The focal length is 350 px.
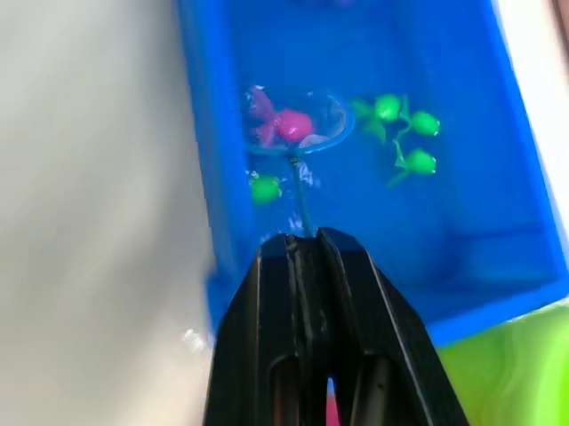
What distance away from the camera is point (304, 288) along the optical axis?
0.224 feet

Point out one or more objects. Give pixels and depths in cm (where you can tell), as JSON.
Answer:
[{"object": "net", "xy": [301, 190]}, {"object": "pink fish", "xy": [292, 124], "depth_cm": 19.7}]

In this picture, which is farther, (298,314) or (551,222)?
(551,222)

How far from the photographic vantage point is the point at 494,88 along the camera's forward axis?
211 mm

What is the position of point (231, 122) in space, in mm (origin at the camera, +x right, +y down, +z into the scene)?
(-21, -34, 137)

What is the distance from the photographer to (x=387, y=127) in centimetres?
23.7

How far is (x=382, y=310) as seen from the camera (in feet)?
0.202

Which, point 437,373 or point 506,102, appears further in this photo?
point 506,102

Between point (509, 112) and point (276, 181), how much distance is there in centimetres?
14.6

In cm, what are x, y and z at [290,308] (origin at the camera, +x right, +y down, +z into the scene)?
(0.1, 1.7, 6.1)

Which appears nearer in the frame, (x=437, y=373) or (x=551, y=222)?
(x=437, y=373)

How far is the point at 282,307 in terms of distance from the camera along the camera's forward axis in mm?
61

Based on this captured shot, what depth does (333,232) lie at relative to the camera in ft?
0.271

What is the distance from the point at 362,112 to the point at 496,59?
8.3cm

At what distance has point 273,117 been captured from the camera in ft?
0.656

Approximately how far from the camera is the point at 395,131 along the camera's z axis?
23.8 cm

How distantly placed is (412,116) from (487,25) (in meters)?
0.067
